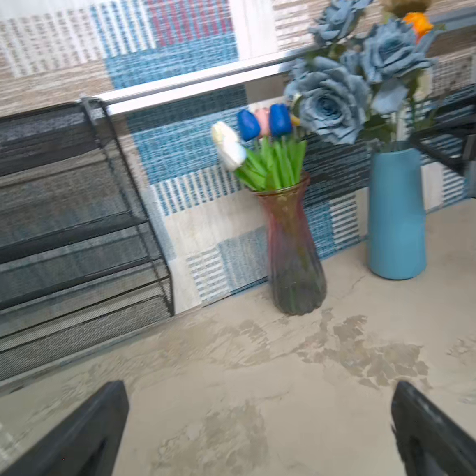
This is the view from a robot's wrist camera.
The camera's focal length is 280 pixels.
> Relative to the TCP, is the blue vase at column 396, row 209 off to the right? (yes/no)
Yes
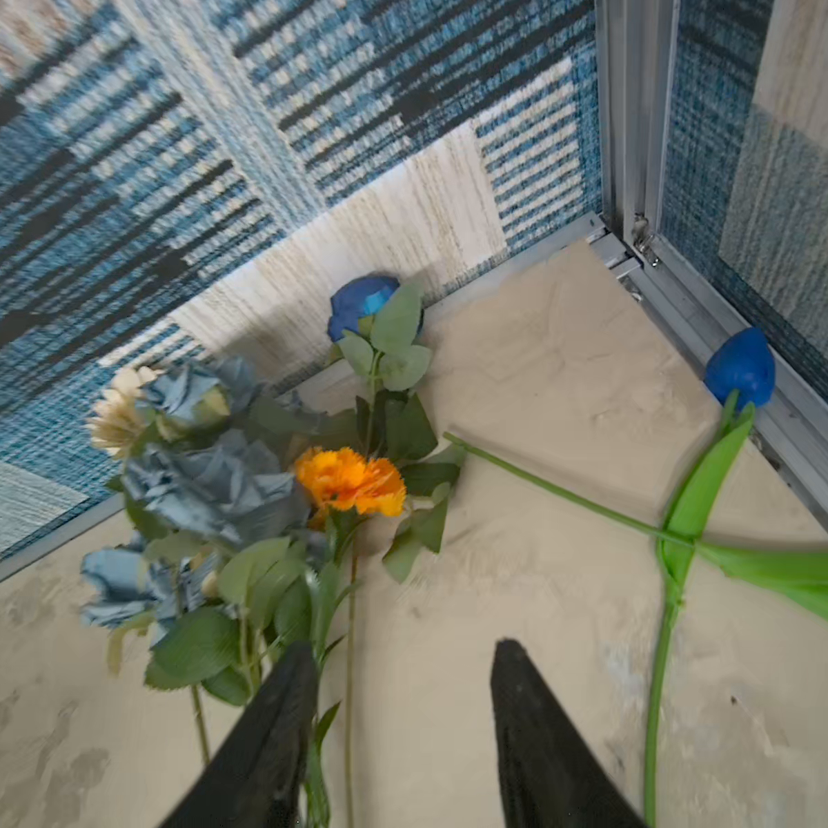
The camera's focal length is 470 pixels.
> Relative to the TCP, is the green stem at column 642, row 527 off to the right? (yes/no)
Yes
